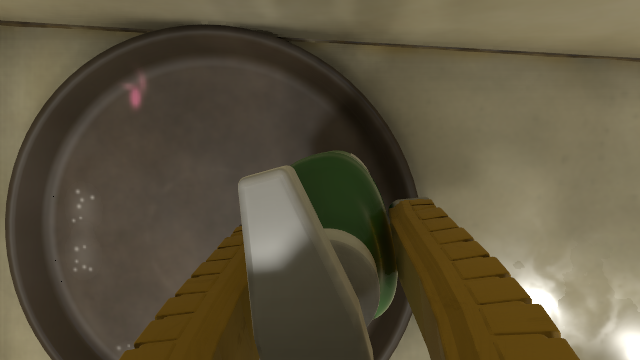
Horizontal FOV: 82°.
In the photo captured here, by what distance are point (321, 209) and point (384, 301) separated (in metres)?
0.05

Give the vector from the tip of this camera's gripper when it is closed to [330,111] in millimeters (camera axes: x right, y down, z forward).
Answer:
(0, -79, 106)

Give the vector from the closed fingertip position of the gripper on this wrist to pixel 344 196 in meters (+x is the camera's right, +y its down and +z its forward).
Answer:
(0.002, -0.022, -0.026)

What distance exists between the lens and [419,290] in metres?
0.11

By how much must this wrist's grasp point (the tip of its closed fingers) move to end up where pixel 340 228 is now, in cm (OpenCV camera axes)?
(0.0, -1.1, -3.7)

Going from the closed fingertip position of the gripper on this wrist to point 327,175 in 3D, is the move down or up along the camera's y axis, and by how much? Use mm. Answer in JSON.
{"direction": "up", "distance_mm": 30}

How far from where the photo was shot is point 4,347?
1.036ft

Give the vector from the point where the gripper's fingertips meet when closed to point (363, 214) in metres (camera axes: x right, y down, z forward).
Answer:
(0.009, -0.015, -0.027)

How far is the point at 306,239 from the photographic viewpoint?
70 millimetres

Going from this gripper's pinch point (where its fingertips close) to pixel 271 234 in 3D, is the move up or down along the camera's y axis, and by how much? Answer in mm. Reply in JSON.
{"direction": "up", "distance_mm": 18}

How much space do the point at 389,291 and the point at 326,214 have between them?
4.6cm

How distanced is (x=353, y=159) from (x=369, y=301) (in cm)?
7.2

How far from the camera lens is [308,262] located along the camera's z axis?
7.1cm

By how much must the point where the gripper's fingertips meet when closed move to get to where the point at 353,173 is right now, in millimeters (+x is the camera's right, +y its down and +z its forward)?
(6, -31, -16)

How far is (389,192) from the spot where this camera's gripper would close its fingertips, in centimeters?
11.6

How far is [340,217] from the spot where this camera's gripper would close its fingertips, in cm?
3.6

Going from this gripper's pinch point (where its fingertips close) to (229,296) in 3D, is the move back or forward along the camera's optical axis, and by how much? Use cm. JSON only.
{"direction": "back", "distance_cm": 5.5}

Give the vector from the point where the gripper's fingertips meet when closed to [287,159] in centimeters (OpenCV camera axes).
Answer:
(-3.2, -4.3, 11.2)

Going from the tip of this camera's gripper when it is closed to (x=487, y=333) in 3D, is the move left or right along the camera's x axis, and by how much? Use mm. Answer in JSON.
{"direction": "right", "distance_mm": 27}

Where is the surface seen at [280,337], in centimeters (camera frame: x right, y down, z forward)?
(-0.8, 3.1, 7.2)
